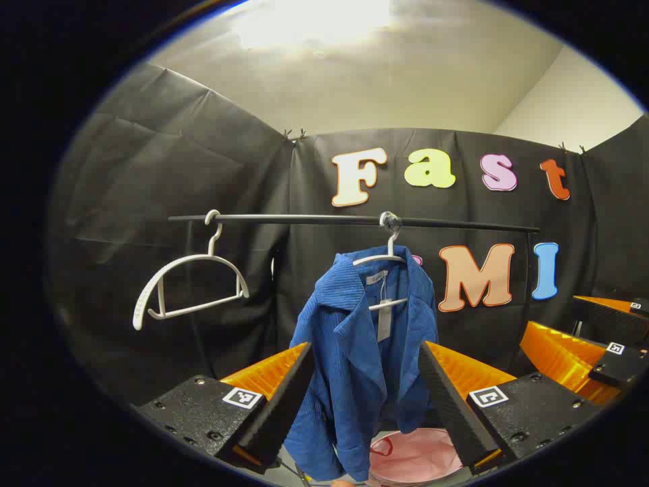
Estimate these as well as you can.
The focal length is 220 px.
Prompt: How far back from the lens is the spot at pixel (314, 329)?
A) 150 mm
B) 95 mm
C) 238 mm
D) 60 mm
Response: C

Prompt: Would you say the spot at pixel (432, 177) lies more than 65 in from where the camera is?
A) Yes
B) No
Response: B

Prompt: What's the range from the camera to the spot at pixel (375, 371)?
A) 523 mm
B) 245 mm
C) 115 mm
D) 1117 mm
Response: B

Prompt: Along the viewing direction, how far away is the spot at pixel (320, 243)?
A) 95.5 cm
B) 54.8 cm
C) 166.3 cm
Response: A

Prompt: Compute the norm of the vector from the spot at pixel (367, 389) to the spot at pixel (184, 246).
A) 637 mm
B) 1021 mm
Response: A

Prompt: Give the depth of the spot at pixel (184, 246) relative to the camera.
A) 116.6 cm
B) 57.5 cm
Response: B

